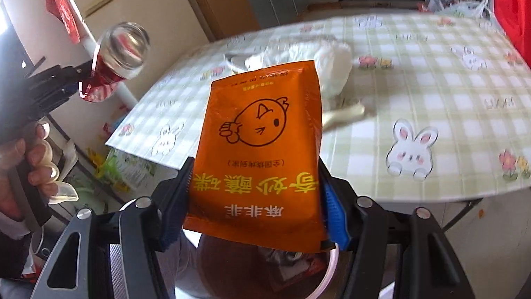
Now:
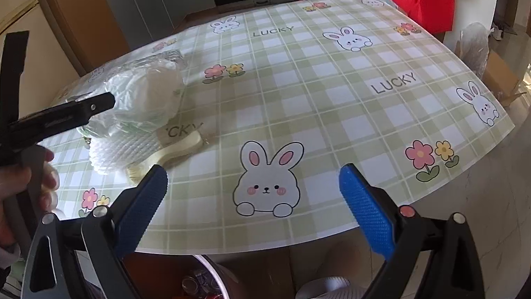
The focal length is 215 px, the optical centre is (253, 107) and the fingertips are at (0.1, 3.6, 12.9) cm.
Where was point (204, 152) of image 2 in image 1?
[363, 122]
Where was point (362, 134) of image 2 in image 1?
[475, 134]
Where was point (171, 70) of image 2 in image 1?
[347, 51]
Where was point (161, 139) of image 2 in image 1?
[330, 105]
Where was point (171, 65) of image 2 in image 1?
[346, 47]
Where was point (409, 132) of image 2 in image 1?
[503, 143]
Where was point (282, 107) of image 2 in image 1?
[423, 100]
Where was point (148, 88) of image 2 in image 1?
[334, 60]
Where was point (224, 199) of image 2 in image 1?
[379, 160]
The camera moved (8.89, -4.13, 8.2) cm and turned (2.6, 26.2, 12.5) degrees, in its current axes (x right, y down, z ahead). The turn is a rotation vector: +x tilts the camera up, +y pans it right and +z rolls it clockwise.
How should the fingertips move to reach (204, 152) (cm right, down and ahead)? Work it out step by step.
Same point in image 1: (363, 122)
Lens distortion: too large to triangulate
Depth ≈ 26.8 cm
Right of the camera ≈ -6.4 cm
Down from the camera ≈ 5.8 cm
Offset = (right, down, depth) - fingertips = (-6.4, 5.8, 26.8) - (0.1, 3.6, 12.9) = (-6.5, 2.2, 13.9) cm
Between the fingers? no
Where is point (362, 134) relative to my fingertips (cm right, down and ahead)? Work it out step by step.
Same point in image 1: (475, 134)
Lens distortion: too large to triangulate
Depth ≈ 23.6 cm
Right of the camera ≈ 13.2 cm
Down from the camera ≈ 3.3 cm
Offset = (right, down, depth) - fingertips = (13.2, 3.3, 23.6) - (0.1, 3.6, 12.9) = (13.1, -0.3, 10.7) cm
Between the fingers? no
